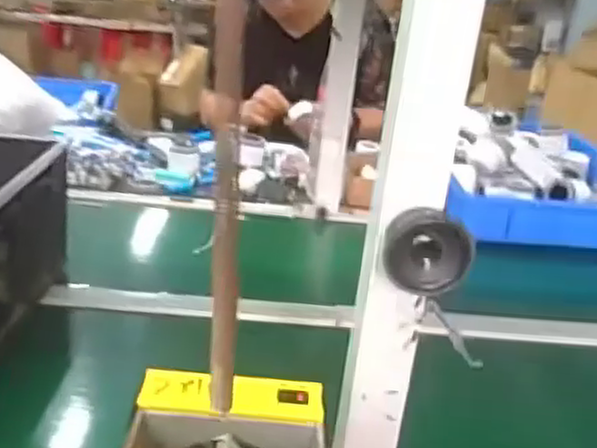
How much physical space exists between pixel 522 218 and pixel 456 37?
2.525ft

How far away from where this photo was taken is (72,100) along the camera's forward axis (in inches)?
90.00

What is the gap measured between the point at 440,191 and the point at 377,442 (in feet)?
0.649

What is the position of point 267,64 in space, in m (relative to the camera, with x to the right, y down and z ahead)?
(-0.076, -0.387, 1.756)

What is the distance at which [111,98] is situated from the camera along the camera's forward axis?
2.306m

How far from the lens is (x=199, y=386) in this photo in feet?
1.595

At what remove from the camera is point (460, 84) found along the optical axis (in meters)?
0.446

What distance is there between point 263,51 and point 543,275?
2.705 ft

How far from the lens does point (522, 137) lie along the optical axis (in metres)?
1.403

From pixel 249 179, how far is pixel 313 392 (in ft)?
2.886

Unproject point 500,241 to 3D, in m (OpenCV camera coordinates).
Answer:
(0.312, 0.027, 1.145)

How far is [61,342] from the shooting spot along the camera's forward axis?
804 mm

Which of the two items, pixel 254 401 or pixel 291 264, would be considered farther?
pixel 291 264

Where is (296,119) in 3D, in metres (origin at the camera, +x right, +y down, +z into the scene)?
(-0.005, -0.227, 1.583)

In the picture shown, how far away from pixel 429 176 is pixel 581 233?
804 millimetres

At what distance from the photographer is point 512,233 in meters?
1.141

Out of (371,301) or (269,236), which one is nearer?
(371,301)

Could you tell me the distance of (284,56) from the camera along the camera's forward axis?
68.38 inches

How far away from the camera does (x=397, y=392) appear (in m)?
0.524

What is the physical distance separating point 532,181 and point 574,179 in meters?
0.070
